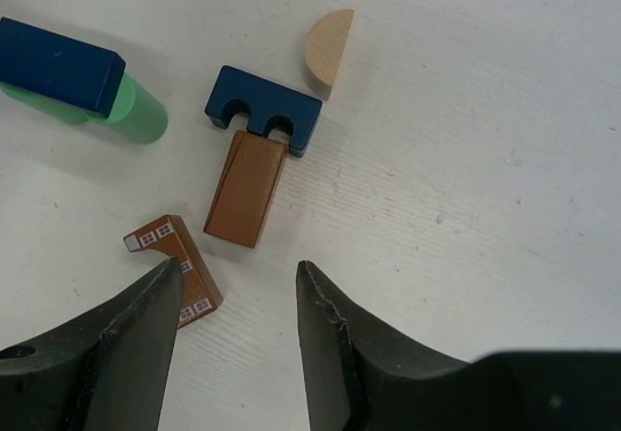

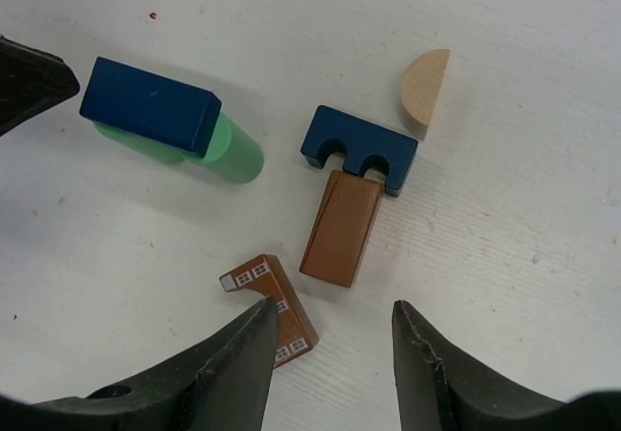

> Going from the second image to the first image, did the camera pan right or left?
right
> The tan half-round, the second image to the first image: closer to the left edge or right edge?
left edge
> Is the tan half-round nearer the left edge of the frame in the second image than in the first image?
no
